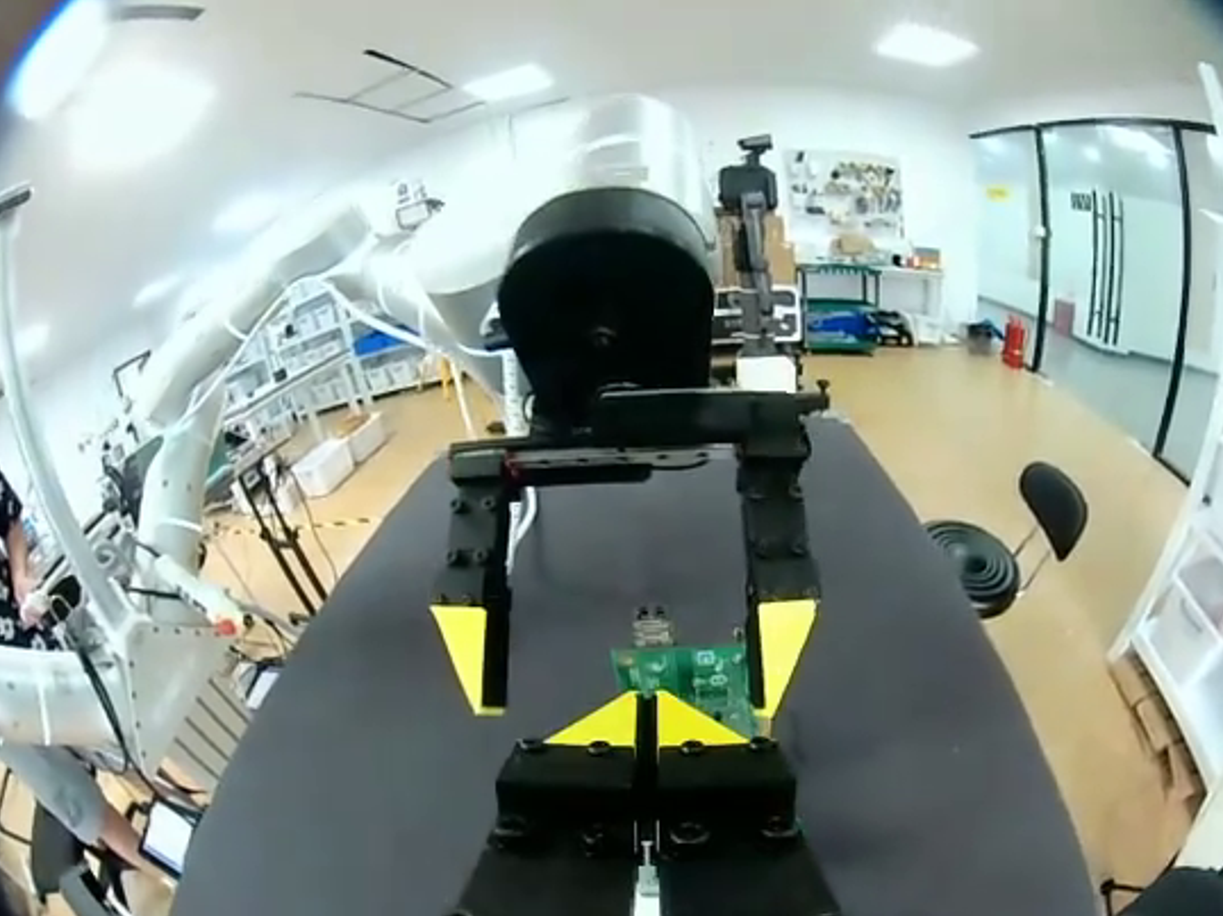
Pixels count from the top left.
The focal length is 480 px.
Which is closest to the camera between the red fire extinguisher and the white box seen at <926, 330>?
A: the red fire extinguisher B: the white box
A
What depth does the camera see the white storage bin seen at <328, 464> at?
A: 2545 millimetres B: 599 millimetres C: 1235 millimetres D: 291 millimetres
A
